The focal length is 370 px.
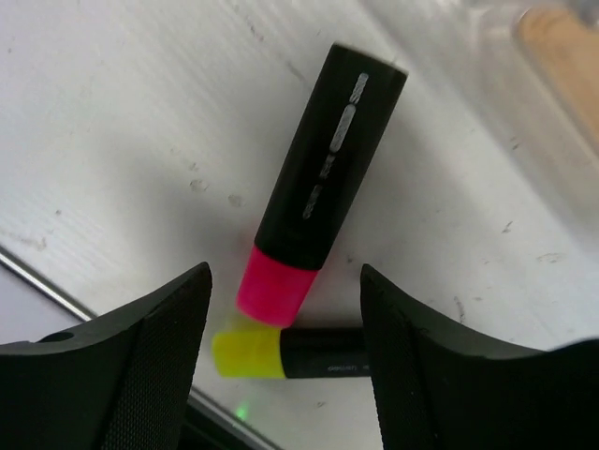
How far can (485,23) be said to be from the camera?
0.102 m

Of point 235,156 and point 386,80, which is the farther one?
point 235,156

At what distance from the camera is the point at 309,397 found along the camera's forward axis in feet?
0.639

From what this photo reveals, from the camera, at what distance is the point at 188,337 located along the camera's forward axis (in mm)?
119

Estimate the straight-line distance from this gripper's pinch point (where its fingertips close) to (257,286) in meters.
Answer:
0.014

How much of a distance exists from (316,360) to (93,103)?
132 millimetres

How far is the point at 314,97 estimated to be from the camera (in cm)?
11.0

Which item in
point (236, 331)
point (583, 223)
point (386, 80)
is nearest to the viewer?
point (386, 80)

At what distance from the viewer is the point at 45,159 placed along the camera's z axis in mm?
144

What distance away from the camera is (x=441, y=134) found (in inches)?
4.66

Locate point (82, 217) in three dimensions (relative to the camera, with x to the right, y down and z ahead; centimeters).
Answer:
(-9.3, -0.5, 15.6)

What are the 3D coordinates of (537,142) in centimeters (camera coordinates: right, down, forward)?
(7.6, -2.8, 11.5)

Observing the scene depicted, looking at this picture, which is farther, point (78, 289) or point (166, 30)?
point (78, 289)

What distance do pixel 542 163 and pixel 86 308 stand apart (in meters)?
0.208

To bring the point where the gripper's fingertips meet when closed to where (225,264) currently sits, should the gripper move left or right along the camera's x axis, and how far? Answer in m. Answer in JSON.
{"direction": "left", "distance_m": 0.026}

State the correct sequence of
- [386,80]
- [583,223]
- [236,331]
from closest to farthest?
[386,80] → [583,223] → [236,331]

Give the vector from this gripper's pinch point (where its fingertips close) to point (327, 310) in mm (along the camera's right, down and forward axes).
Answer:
(18, 19, 13)

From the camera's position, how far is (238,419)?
216mm

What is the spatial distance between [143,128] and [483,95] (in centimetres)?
11.4

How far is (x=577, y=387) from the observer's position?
0.124ft

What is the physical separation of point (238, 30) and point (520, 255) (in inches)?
4.95

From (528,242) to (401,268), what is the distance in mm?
46

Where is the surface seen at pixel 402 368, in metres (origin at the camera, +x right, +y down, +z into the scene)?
(0.025, 0.033, 0.087)

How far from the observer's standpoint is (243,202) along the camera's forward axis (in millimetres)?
141

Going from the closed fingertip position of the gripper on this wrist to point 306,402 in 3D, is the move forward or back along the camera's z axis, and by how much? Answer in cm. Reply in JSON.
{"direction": "forward", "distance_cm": 4.8}

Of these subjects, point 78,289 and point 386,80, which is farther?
point 78,289

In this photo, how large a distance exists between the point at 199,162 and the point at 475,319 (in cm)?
12.9
